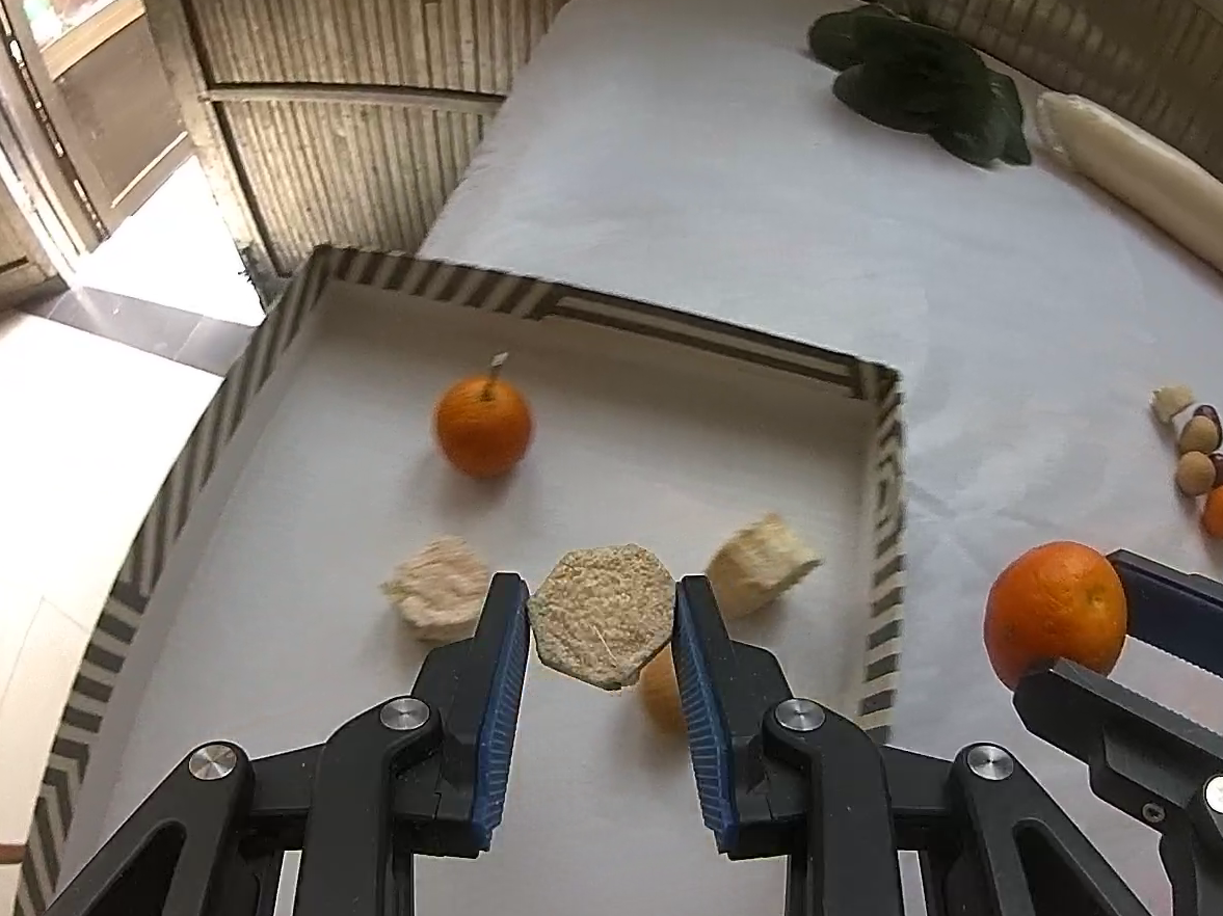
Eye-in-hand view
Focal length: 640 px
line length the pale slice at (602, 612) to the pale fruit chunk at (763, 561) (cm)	7.5
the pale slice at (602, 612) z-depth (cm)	11.5
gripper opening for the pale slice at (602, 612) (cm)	2.5
